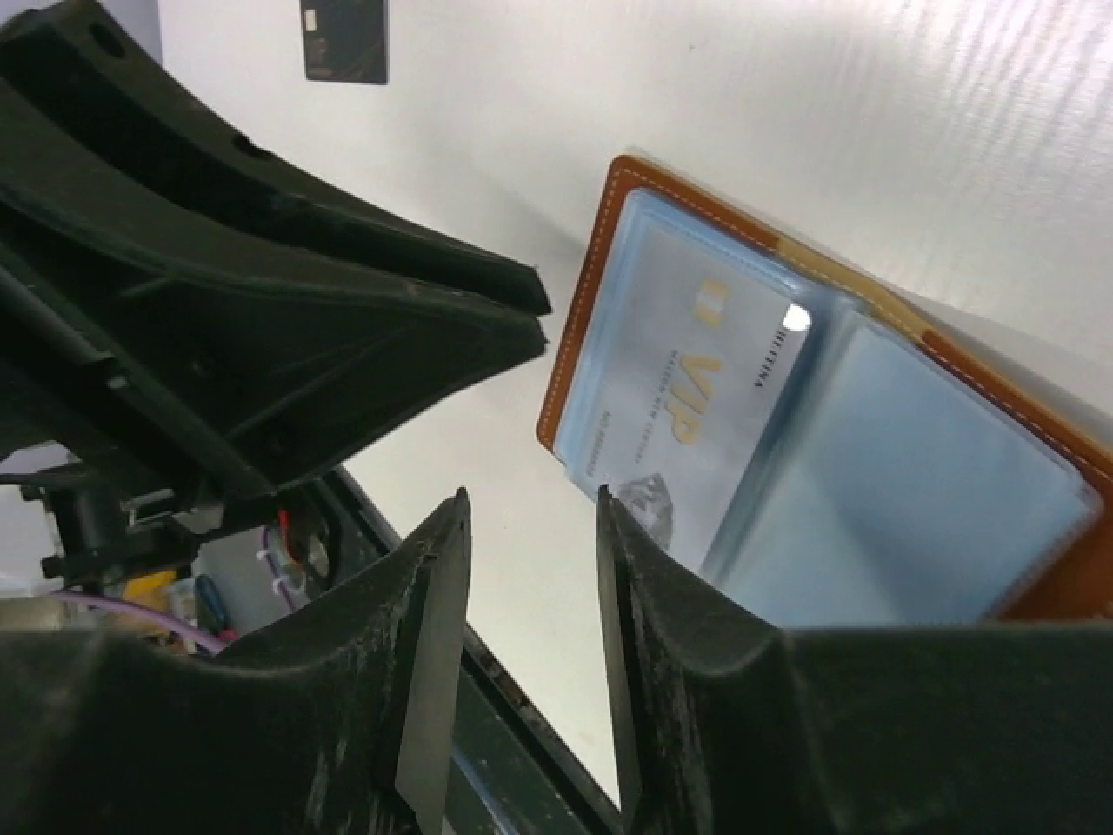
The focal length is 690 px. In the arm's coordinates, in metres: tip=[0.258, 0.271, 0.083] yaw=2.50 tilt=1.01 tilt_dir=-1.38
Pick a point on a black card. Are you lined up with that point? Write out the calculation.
Black card: pixel (341, 30)
Going straight down, the gripper lands at: (704, 454)
Error right in the picture ≈ -0.211 m
Error up in the picture ≈ 0.150 m
Picture right, in the arm's axes = (cos(yaw), sin(yaw)) = (cos(2.50), sin(2.50)) = (-0.801, 0.598)
Picture up, in the arm's axes = (-sin(yaw), cos(yaw)) = (-0.598, -0.801)
Move = error right × picture right + error up × picture up = -0.211 × (-0.801, 0.598) + 0.150 × (-0.598, -0.801) = (0.079, -0.246) m
New position = tip + move = (0.258, 0.271) + (0.079, -0.246) = (0.337, 0.025) m
Distance to move = √(0.079² + (-0.246)²) = 0.258 m
Lined up (within 0.02 m)? 0.258 ≥ 0.02, so no
